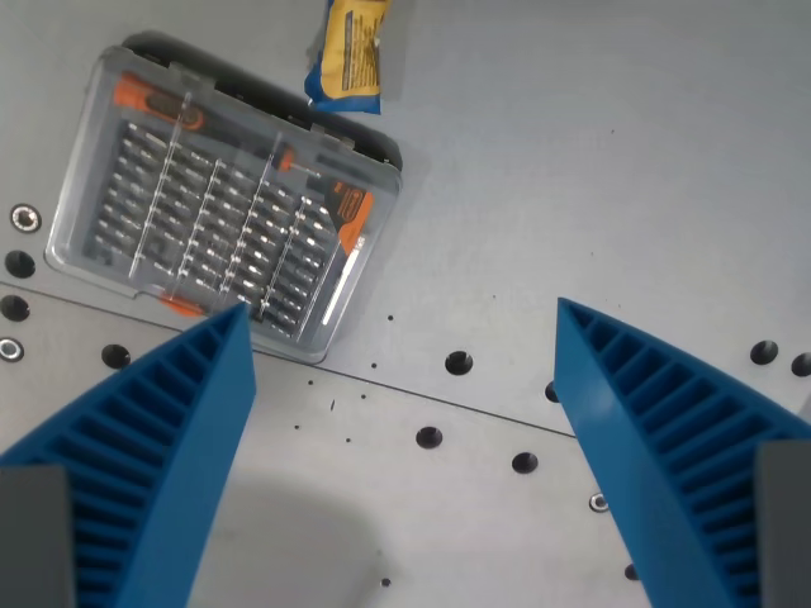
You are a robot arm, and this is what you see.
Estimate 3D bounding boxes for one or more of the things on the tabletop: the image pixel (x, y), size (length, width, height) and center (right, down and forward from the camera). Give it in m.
clear screwdriver bit case: [193, 198]; [0.169, 0.133, 0.023]; [-0.105, -0.051, 0.443] m

